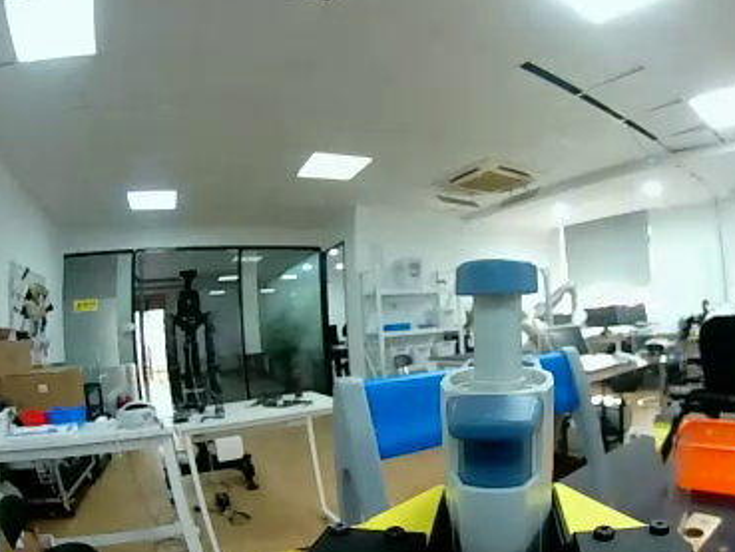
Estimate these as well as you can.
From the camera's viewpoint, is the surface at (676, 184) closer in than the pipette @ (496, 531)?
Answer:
nope
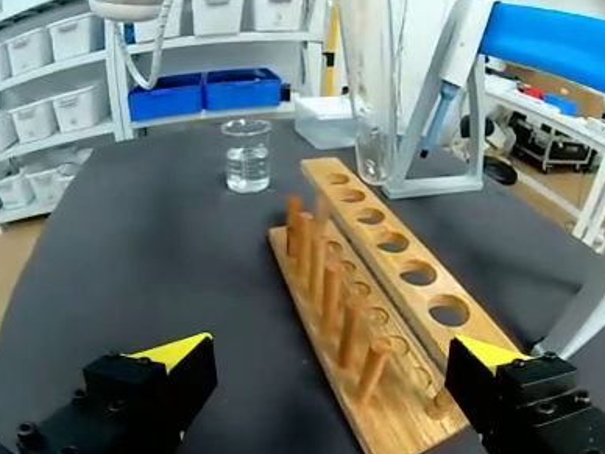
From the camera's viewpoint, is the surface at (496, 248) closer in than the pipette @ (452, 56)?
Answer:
nope
